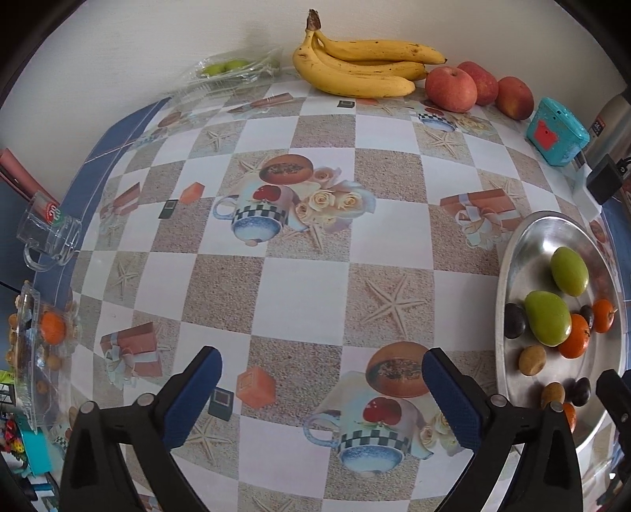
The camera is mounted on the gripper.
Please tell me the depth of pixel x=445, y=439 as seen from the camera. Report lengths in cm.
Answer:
12.9cm.
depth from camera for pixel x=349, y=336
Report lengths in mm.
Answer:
164mm.
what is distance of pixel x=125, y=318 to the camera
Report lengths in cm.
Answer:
18.3cm.
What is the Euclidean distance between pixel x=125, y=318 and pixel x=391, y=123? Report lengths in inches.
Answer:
13.9in.
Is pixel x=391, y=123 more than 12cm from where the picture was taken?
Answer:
Yep.
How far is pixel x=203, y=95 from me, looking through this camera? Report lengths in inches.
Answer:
12.2in.
